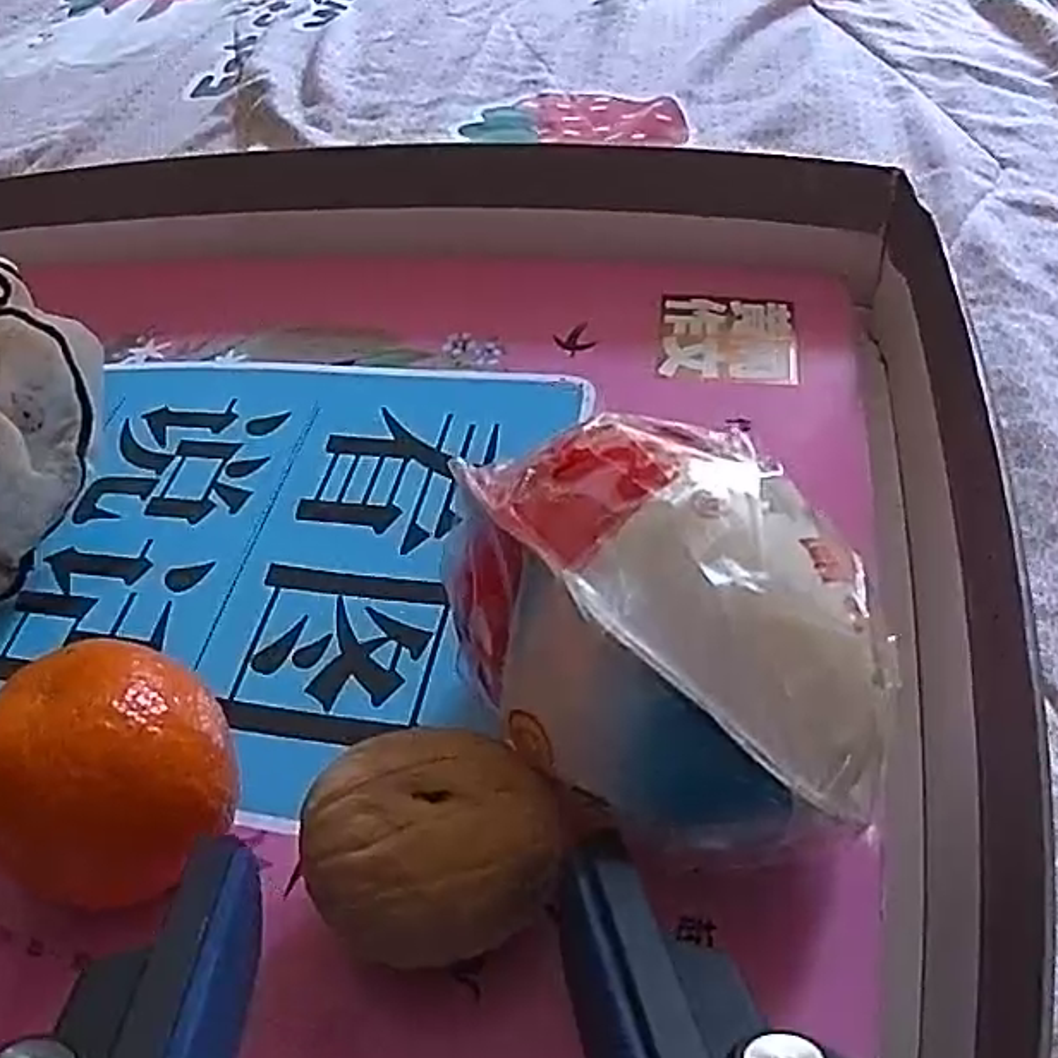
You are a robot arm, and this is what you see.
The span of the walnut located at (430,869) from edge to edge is 3.4 centimeters.
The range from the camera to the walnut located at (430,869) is 12.6 centimeters.
